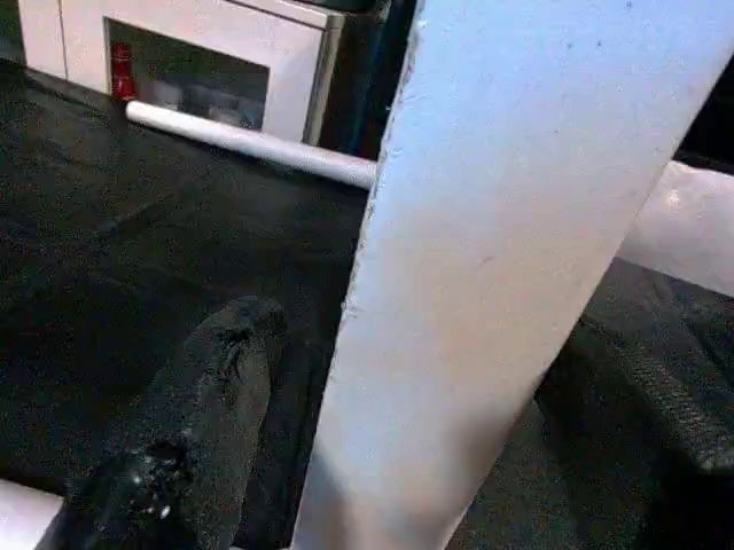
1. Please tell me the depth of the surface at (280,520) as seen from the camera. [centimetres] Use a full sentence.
In camera coordinates, the surface at (280,520) has a depth of 23.6 centimetres.
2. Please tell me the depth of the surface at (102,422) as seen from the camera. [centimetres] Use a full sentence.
In camera coordinates, the surface at (102,422) has a depth of 25.4 centimetres.
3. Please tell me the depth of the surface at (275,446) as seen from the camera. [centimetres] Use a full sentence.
In camera coordinates, the surface at (275,446) has a depth of 26.9 centimetres.
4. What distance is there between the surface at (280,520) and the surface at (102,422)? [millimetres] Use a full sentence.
distance from the surface at (280,520) to the surface at (102,422) is roughly 116 millimetres
